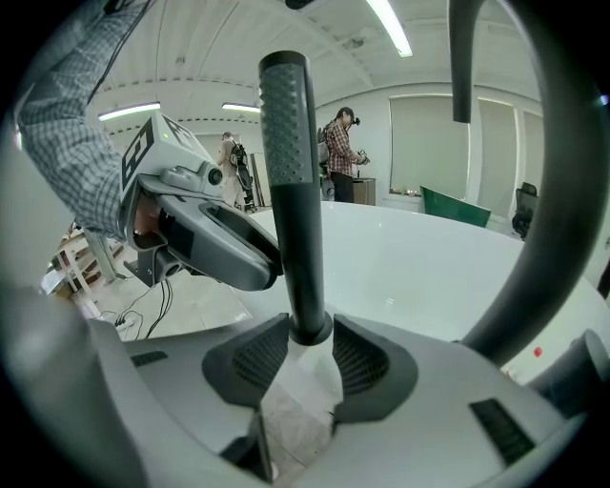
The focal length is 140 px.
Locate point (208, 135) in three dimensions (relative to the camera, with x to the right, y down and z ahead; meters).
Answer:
(-3.173, -3.411, 3.448)

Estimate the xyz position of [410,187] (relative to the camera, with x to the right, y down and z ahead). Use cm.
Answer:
(232.5, -122.8, 271.4)

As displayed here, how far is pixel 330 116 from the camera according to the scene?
3111mm

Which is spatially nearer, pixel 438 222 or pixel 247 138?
pixel 438 222

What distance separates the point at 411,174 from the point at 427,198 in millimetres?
940

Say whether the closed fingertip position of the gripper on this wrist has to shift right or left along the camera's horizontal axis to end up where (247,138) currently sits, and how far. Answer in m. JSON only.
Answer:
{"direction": "left", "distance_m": 2.073}

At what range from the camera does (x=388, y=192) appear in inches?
120.29

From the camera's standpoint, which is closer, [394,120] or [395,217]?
[395,217]

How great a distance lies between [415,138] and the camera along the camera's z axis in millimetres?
2224

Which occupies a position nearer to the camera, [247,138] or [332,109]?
[332,109]

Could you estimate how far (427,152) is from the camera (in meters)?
2.19

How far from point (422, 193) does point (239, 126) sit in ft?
18.53

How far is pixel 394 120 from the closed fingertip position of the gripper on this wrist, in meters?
4.00

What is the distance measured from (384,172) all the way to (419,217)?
3.06 m

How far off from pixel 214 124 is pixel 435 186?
6.33 metres

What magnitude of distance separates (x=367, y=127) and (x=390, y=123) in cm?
54.5

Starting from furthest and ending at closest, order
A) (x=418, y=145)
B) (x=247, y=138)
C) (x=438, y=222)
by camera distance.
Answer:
(x=247, y=138) → (x=418, y=145) → (x=438, y=222)

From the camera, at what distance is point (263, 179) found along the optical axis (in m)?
4.74

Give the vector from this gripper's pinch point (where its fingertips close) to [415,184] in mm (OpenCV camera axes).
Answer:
(2405, -1327, 2517)

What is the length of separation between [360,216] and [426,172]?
3119 mm

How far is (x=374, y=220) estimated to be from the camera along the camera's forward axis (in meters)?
0.67

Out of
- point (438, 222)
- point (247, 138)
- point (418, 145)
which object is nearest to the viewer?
point (438, 222)

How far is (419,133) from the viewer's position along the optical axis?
2.11m

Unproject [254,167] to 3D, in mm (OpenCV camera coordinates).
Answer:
(-1836, -2586, 4492)

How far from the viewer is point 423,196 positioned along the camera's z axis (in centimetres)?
211.5

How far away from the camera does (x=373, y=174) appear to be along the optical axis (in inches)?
123.36
